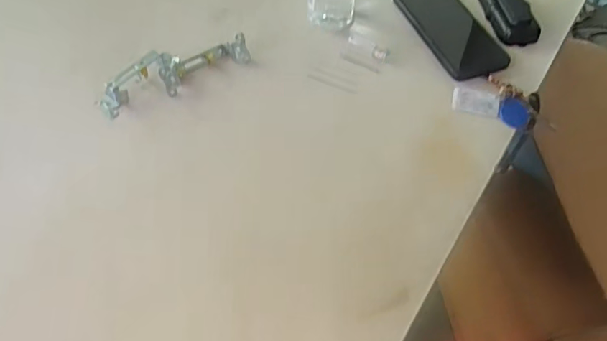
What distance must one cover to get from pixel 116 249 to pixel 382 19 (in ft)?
1.347

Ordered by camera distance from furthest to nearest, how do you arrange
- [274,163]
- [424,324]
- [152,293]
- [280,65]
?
[424,324] → [280,65] → [274,163] → [152,293]

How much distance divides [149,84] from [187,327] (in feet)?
0.926

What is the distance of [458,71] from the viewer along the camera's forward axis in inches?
22.36

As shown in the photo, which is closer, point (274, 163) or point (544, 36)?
point (274, 163)

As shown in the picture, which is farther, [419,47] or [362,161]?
[419,47]

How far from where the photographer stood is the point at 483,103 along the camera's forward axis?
0.545 metres

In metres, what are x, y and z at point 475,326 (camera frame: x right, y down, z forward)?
(0.357, 0.324, 1.037)

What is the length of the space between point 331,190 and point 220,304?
0.490 ft

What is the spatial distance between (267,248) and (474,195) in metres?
0.202

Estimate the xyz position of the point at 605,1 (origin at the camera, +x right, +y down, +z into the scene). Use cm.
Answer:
(112.9, -63.4, 185.6)

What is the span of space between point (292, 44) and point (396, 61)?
12.4 centimetres

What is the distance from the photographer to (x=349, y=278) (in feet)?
1.437

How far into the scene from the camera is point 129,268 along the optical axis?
1.412 ft

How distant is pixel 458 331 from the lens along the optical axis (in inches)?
45.24

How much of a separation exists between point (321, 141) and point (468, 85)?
0.183 metres

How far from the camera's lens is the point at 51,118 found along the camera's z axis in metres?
0.521

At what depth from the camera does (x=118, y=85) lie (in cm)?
53.4

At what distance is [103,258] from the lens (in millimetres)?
434

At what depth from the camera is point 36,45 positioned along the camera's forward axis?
0.587m

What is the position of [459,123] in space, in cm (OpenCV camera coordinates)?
(16.5, -5.0, 52.7)

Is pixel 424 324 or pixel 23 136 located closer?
pixel 23 136

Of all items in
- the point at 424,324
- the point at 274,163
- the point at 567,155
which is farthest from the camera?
the point at 424,324
